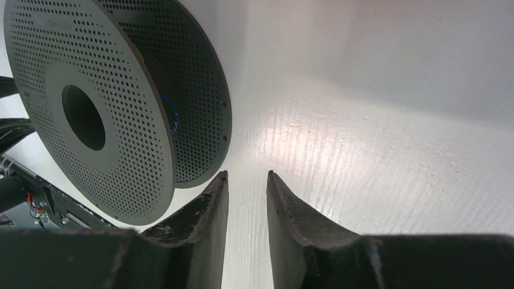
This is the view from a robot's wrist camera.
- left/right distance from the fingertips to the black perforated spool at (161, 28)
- Left 69 millimeters
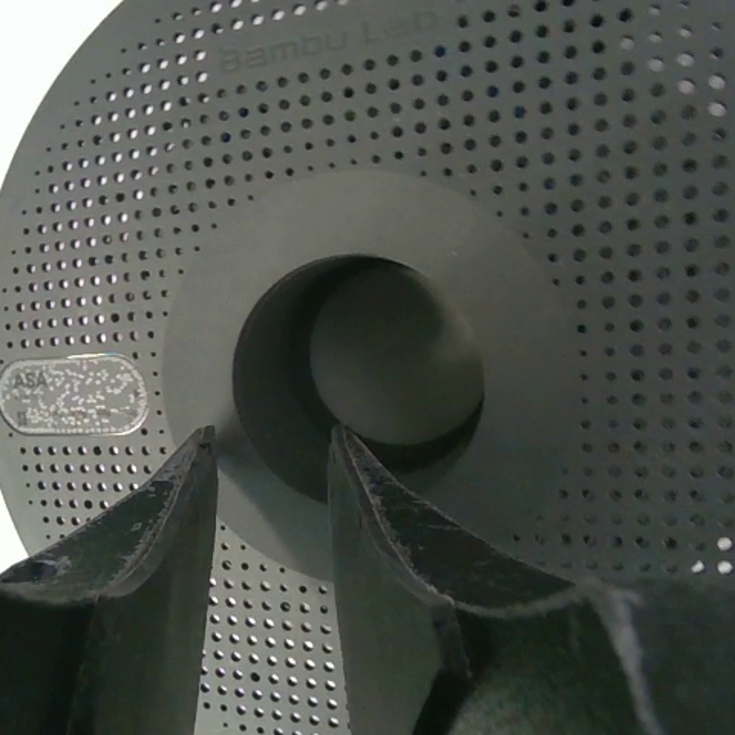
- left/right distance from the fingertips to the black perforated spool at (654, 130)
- Right 67 millimeters
